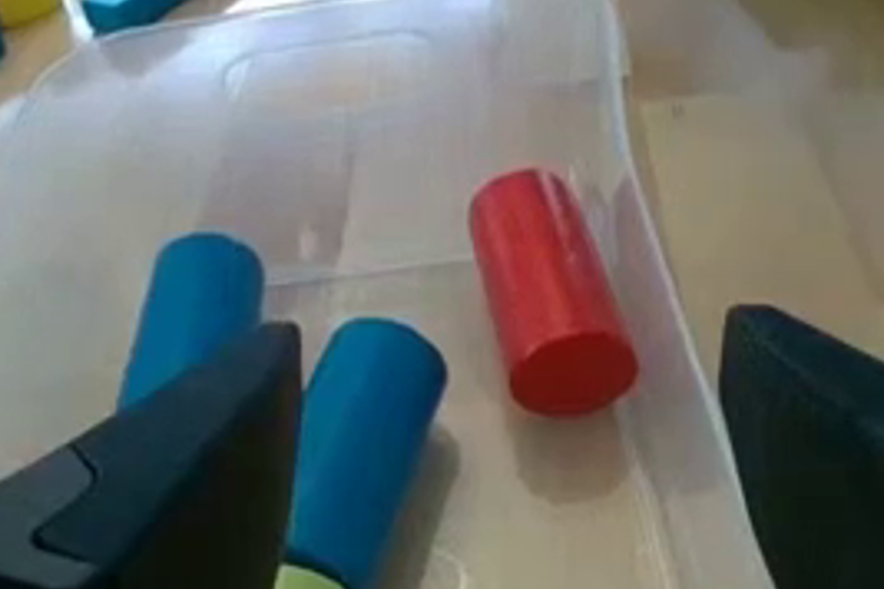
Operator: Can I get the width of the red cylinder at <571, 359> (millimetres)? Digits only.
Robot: 28
